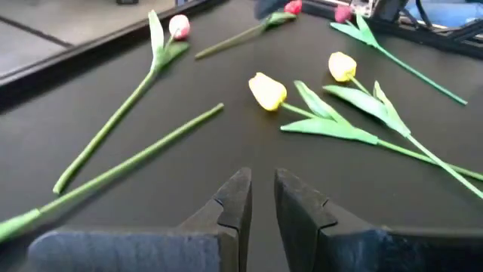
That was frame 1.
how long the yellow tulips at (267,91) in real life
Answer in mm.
46
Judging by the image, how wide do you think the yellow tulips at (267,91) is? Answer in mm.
30
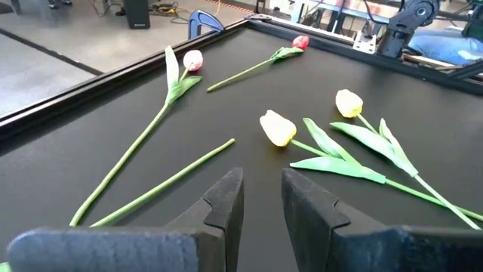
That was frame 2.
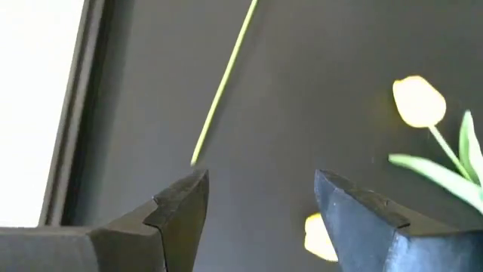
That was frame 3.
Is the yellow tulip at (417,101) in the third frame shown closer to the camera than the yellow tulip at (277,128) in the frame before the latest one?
Yes
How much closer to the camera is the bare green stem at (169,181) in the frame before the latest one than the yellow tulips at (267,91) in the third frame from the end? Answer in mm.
40
